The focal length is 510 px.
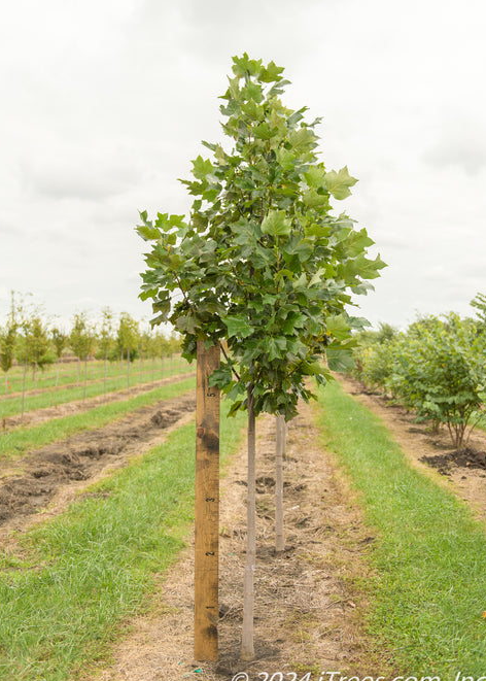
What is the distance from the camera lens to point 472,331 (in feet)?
35.6

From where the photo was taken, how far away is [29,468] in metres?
9.34

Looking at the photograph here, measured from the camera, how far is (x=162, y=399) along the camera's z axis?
66.2ft

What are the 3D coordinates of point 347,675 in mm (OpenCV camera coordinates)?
(680, 2178, 3297)

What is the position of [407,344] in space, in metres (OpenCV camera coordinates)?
(4.44, 0.11, 13.75)

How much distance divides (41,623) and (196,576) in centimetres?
123

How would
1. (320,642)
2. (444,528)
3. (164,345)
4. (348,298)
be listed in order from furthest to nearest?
(164,345) → (444,528) → (320,642) → (348,298)

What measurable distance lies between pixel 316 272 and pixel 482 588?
299cm

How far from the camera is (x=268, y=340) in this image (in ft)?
8.91

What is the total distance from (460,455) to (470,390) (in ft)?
4.23

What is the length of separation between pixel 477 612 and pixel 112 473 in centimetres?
629

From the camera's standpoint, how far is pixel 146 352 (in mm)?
32778

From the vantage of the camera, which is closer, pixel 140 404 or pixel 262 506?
pixel 262 506

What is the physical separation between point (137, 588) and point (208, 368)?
232 centimetres

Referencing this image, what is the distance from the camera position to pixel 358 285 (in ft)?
9.85

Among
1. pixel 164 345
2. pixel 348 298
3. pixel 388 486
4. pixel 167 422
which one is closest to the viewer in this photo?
pixel 348 298

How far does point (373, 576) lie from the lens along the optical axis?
4.65 m

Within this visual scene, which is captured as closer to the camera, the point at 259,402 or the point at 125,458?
the point at 259,402

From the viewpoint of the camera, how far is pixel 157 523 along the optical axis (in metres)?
5.78

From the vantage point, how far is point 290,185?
10.4ft

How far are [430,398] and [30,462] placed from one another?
803cm

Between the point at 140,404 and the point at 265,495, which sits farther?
the point at 140,404

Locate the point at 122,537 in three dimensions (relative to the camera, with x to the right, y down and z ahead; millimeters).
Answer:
(-1273, 2067, 5309)
